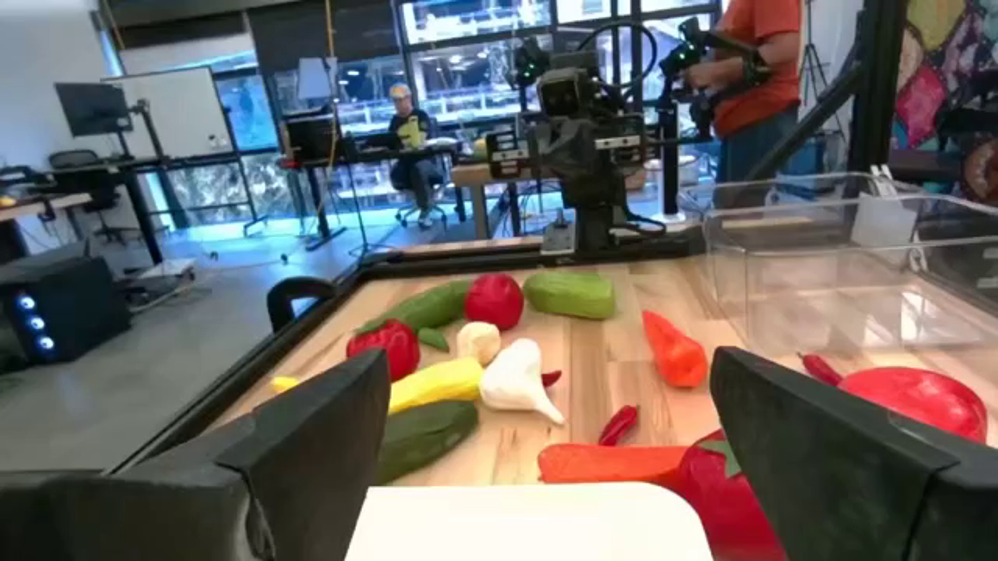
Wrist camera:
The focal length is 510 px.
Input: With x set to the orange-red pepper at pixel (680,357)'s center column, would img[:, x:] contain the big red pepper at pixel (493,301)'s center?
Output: no
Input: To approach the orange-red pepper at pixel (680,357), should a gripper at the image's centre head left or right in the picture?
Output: right
